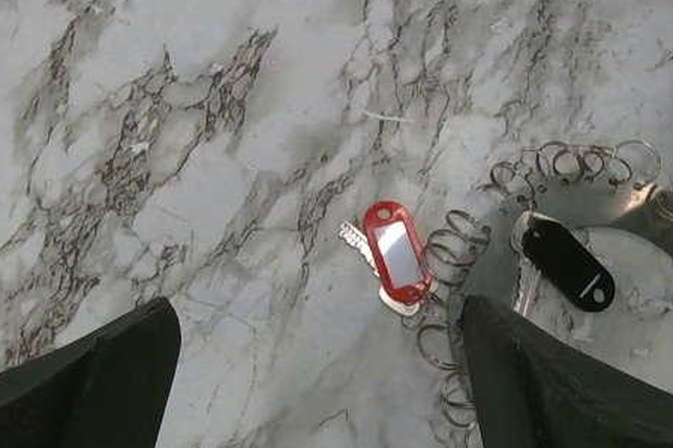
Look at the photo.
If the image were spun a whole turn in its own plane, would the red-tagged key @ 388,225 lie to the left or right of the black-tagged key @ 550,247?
Left.
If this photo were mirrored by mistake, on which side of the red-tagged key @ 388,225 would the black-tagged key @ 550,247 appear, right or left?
Left.
